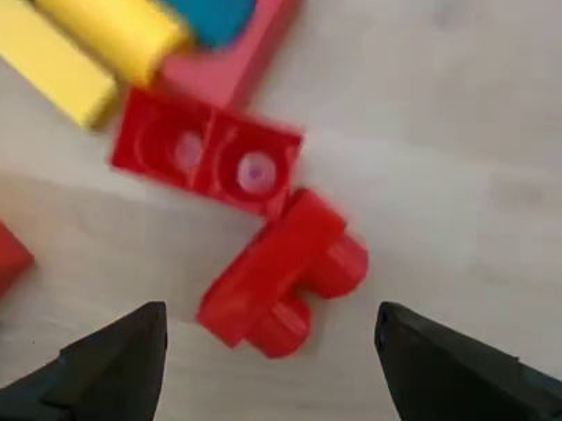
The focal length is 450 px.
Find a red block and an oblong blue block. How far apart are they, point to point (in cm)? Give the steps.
Red block: at (303, 254), depth ≈ 16.5 cm
Oblong blue block: at (216, 11), depth ≈ 16.6 cm
Difference across the image ≈ 9.6 cm
Depth difference = 16.6 − 16.5 = 0.1 cm
Straight-line distance = √(difference across the image² + depth difference²) = √(9.6² + 0.1²) = 9.6 cm
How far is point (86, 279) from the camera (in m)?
0.206
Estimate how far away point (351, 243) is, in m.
0.171
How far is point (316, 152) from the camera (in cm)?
18.8
